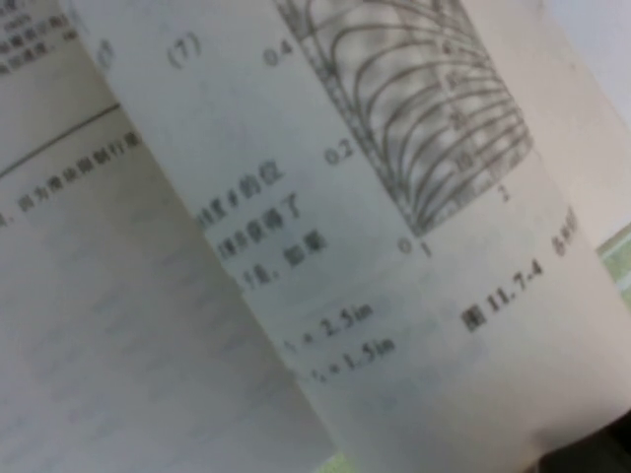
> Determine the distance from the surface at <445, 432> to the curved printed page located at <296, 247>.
Around 0.032 m.
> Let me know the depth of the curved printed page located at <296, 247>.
Around 0.079 m.
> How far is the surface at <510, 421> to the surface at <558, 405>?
Around 0.009 m.
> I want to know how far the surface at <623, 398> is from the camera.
Around 0.091 m.
